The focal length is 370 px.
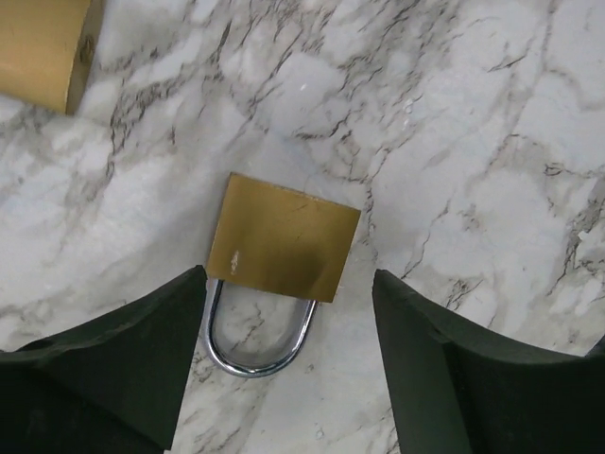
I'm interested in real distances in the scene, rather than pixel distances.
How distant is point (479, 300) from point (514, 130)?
103 millimetres

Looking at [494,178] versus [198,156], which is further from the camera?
[494,178]

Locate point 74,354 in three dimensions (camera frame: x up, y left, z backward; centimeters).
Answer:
(-1.9, 3.6, -5.7)

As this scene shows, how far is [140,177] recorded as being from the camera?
6.78 inches

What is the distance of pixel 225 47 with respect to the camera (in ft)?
0.558

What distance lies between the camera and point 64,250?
0.171 m

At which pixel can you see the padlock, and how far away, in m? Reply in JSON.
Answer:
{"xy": [284, 248], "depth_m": 0.175}

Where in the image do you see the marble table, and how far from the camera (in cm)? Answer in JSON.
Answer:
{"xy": [473, 142], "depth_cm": 20.6}

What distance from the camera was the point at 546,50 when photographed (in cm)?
20.6

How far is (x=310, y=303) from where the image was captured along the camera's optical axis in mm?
198

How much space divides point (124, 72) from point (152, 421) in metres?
0.148

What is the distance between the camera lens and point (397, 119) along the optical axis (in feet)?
0.638

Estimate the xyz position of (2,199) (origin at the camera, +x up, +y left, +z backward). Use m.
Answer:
(0.014, 0.134, -0.161)

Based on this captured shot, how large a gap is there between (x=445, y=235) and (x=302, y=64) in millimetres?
122

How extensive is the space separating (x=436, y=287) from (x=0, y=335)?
225mm

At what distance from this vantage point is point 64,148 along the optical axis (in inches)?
6.43

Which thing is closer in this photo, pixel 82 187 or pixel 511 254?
pixel 82 187

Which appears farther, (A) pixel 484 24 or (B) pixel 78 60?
(A) pixel 484 24

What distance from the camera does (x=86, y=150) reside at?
0.165m
